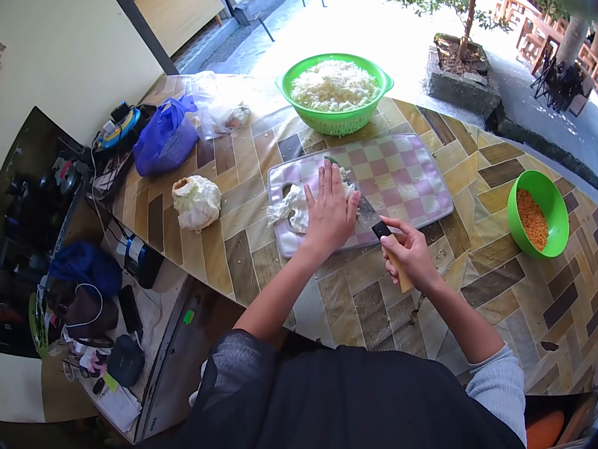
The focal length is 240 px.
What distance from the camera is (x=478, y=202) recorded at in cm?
42.5

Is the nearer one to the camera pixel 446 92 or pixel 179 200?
pixel 179 200

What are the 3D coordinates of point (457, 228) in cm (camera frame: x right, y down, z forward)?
(32.1, 1.1, 41.9)

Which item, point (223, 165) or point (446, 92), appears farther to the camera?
point (446, 92)

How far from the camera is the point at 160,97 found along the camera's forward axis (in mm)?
747

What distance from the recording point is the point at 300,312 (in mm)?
419

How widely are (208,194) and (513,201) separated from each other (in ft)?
2.025

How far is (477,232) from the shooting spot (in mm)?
406

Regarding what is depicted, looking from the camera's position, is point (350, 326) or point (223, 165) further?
point (223, 165)

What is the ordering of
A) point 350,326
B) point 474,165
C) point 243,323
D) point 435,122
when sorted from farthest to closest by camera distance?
1. point 435,122
2. point 474,165
3. point 350,326
4. point 243,323

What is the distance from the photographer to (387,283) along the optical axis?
0.410m

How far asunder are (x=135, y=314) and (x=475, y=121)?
2.683 metres

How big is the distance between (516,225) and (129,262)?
1.031 metres

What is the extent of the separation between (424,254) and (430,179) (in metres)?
0.198

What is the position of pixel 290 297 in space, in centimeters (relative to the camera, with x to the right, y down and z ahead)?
(-1.3, 11.2, 36.3)

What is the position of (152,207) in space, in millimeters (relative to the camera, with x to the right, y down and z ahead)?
(-386, -41, 562)

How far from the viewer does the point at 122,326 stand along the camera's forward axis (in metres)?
0.649

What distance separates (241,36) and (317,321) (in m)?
6.224

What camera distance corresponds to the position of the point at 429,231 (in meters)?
0.428

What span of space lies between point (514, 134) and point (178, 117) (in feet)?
9.085

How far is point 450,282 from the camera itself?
0.388 meters

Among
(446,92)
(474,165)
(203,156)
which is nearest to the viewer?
(474,165)

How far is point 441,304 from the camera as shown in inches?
12.17
